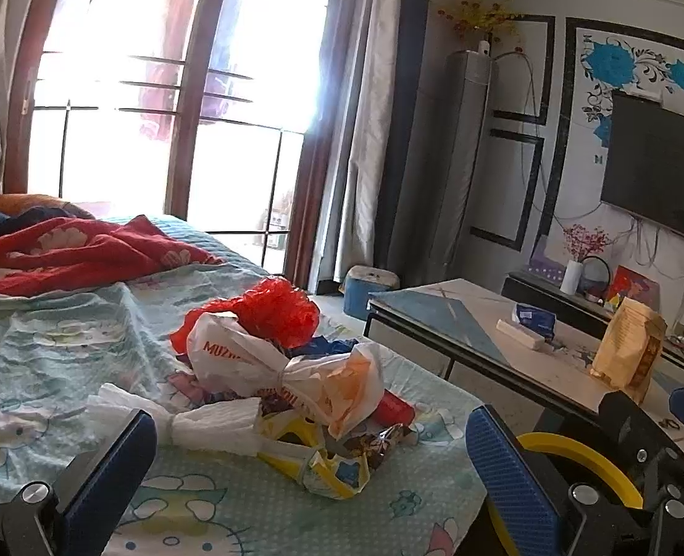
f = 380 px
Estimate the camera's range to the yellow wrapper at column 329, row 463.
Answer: 9.5 inches.
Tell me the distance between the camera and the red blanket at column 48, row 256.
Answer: 18.9 inches.
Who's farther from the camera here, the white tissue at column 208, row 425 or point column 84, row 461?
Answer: The white tissue at column 208, row 425.
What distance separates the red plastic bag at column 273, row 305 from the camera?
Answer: 13.7 inches.
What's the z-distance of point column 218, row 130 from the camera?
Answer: 70.8 inches.
